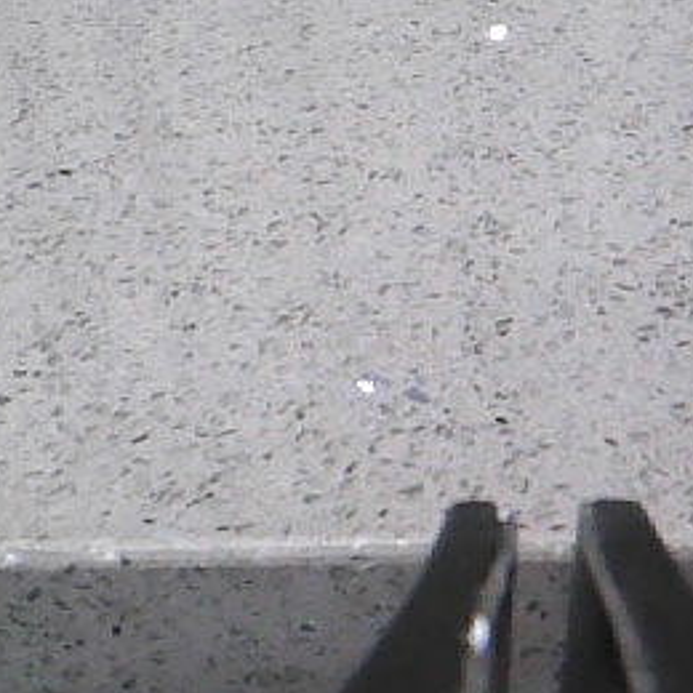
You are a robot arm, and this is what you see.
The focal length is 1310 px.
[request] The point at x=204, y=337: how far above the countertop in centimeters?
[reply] 0.0
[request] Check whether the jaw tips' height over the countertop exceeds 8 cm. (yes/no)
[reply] no
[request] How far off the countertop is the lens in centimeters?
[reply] 14.6
